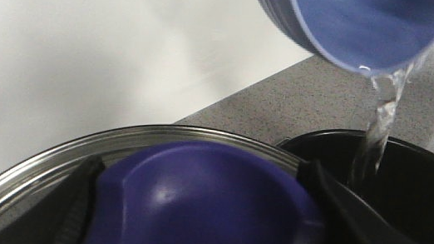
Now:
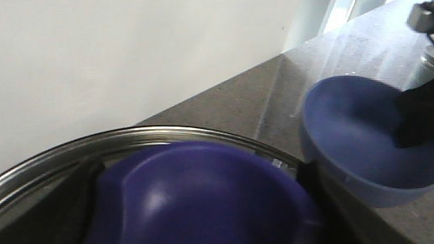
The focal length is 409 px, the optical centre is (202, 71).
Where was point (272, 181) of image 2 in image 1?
on the gripper
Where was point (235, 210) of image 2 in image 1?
moved
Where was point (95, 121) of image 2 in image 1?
[218, 79]
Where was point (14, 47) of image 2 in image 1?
[161, 7]
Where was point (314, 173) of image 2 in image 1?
on the gripper
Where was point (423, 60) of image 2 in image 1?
out of view
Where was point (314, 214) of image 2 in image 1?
on the gripper
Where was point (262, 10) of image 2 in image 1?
out of view
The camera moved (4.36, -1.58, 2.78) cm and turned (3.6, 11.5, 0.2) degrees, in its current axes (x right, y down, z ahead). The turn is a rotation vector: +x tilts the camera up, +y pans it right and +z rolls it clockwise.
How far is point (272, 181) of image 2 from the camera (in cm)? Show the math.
In image 1: it moves with the camera, so can't triangulate
Depth by eye ≈ 10.2 cm
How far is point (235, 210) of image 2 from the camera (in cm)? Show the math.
In image 1: it moved, so can't triangulate
Depth by eye ≈ 10.1 cm
